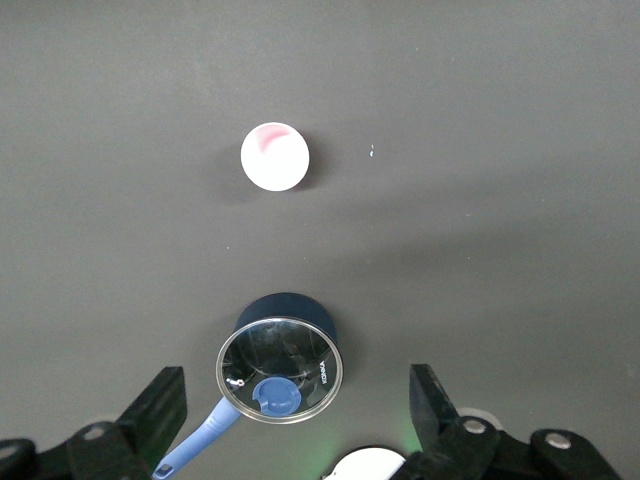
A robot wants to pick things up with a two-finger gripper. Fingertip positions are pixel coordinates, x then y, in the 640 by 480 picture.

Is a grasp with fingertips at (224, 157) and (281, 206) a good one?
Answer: No

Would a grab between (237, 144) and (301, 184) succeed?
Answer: Yes

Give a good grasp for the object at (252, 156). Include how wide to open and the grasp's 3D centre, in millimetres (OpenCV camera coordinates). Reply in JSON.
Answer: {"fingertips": [[241, 167], [314, 150]], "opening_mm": 90, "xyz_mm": [-54, -102, 466]}

